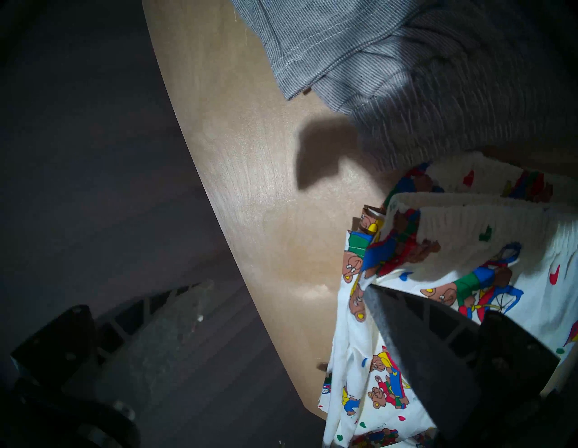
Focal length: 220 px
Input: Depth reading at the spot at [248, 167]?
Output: 222 millimetres
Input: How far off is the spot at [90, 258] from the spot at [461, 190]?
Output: 793 millimetres
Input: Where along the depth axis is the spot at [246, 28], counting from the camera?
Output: 151 millimetres
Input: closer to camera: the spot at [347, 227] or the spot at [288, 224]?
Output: the spot at [347, 227]
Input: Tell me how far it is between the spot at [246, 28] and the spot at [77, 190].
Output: 654 millimetres
